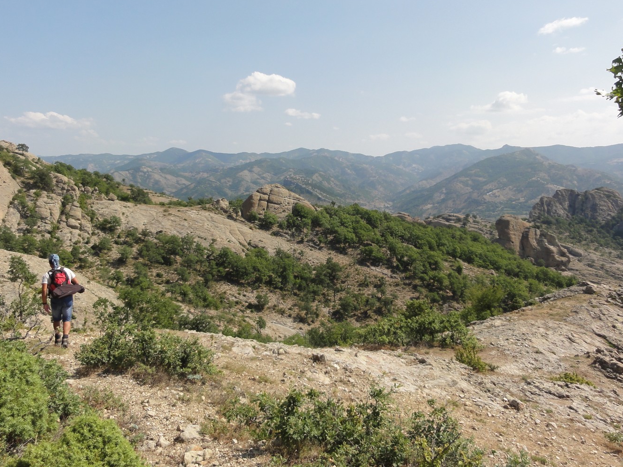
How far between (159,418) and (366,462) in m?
3.94

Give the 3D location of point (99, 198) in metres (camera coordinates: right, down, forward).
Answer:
(-28.43, -4.75, 42.65)

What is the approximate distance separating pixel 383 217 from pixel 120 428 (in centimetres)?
6414

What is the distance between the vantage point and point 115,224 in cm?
3918

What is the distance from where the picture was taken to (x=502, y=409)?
959 centimetres

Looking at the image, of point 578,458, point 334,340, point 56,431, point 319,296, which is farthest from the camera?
point 319,296

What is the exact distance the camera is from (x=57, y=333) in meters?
9.07

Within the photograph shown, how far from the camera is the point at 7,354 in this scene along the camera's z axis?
15.4ft

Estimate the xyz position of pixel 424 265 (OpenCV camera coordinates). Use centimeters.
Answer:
(1656, 473, 4706)

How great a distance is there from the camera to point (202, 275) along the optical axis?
38016mm

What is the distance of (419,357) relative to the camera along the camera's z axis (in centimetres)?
1318

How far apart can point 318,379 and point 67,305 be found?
7.28 metres

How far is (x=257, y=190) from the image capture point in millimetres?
58295

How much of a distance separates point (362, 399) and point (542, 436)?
466 cm

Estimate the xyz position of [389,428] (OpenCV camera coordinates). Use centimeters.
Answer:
(148, 366, 614)

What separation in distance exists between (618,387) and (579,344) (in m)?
4.92

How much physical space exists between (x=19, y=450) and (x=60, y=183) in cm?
4245

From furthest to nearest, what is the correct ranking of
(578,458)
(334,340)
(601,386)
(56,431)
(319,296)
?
(319,296), (334,340), (601,386), (578,458), (56,431)

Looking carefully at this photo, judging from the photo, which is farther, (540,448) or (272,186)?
(272,186)

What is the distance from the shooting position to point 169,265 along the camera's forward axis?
37600 mm

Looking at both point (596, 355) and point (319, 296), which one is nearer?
point (596, 355)

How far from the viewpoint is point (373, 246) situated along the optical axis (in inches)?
1960

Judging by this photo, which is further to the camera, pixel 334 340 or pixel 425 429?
pixel 334 340
